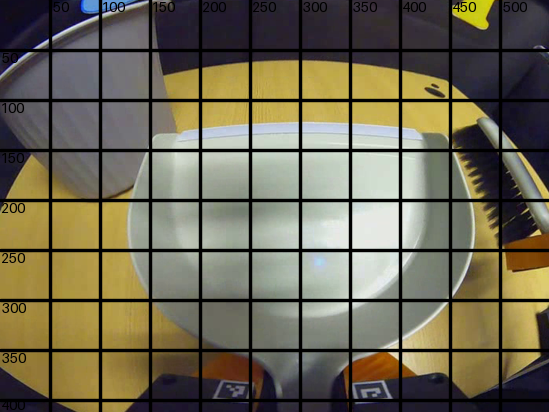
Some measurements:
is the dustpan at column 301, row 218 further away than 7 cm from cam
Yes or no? yes
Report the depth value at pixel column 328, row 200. 15.3 cm
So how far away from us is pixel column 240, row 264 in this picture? 14.8 cm
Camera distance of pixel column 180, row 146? 16.2 cm
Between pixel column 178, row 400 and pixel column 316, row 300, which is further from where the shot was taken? pixel column 316, row 300
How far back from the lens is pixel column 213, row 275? 14.4 cm
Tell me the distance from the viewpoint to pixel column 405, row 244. 13.9 cm
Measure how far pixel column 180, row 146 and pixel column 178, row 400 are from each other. 16.2 cm
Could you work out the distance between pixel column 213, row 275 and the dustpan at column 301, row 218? 6.7 cm
